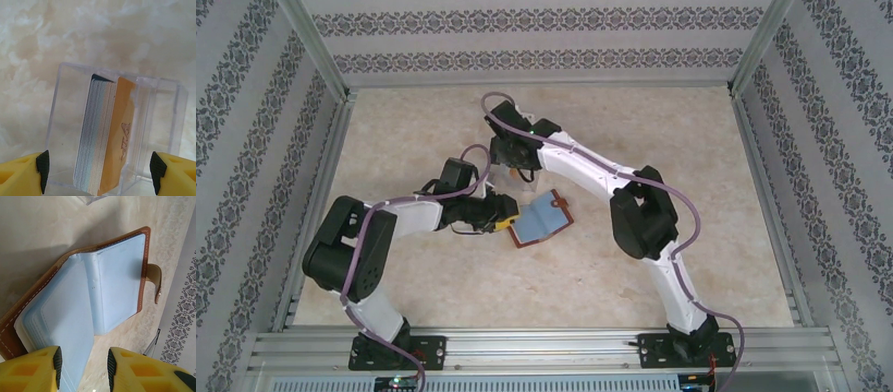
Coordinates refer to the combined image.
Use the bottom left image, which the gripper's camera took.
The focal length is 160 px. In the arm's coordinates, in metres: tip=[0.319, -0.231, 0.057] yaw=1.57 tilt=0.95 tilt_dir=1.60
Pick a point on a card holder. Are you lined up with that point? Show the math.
Card holder: at (119, 286)
Spot straight below the gripper: (60, 340)
Gap right in the picture ~ 0.074 m
Gap up in the picture ~ 0.016 m
Picture right, in the arm's axes = (cos(yaw), sin(yaw)) = (cos(1.57), sin(1.57)) = (0.001, 1.000)
Picture up, in the arm's axes = (-sin(yaw), cos(yaw)) = (-1.000, 0.001)
Move = gap right * picture right + gap up * picture up = 0.074 * (0.001, 1.000) + 0.016 * (-1.000, 0.001) = (-0.016, 0.074) m
New position = tip + move = (0.319, -0.231) + (-0.016, 0.074) = (0.303, -0.157) m
Length of the move = sqrt((-0.016)**2 + 0.074**2) = 0.076 m
Lined up (within 0.02 m)? 0.076 >= 0.02, so no
